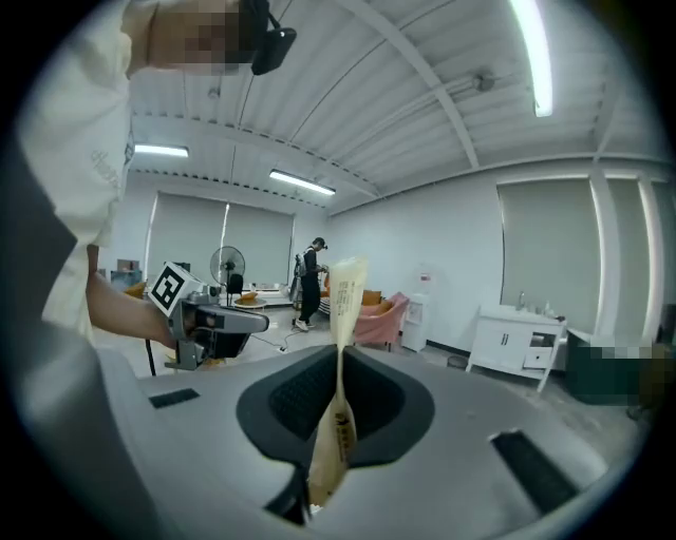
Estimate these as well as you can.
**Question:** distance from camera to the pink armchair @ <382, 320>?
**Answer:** The depth is 185.2 centimetres.

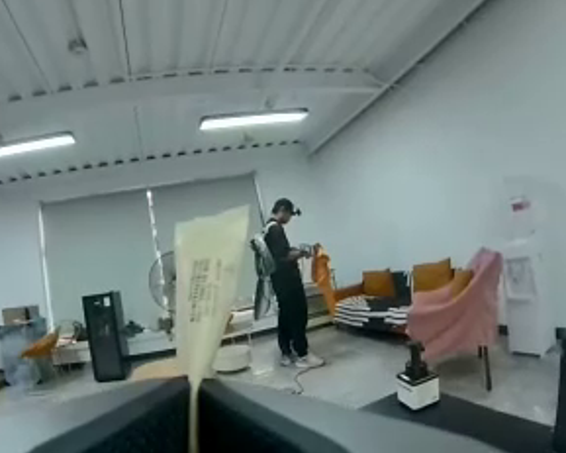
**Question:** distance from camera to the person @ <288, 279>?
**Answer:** The depth is 303.2 centimetres.

